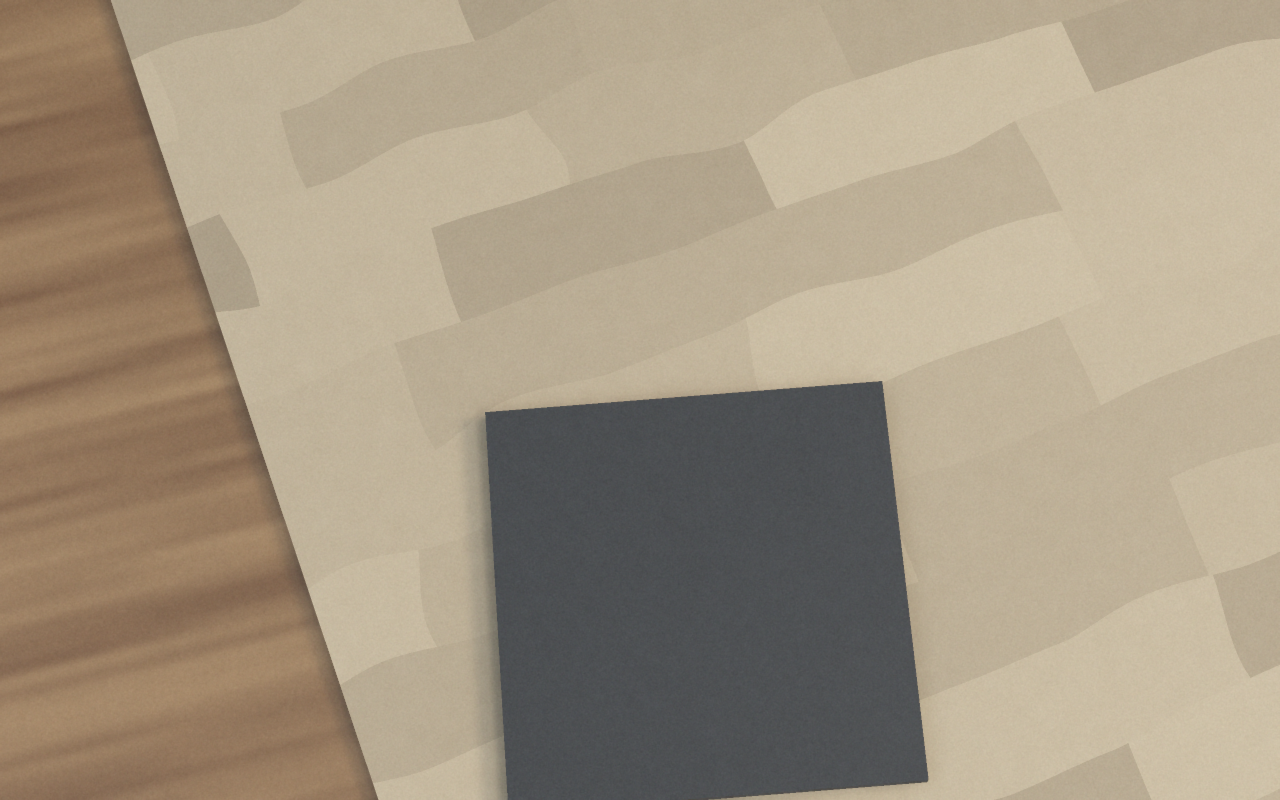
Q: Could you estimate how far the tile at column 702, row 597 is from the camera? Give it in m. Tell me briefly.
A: Close to 0.330 metres.
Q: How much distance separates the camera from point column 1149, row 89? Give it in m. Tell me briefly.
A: Estimated at 0.357 metres.
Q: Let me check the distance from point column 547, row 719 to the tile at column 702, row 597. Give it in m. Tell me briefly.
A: Best guess: 0.029 metres.
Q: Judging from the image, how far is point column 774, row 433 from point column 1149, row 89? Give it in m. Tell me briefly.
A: approx 0.085 metres
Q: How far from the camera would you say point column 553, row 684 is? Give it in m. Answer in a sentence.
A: Its depth is about 0.327 metres.
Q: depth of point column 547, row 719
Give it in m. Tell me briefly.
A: Around 0.325 metres.
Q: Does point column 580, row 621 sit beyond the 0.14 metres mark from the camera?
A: Yep.
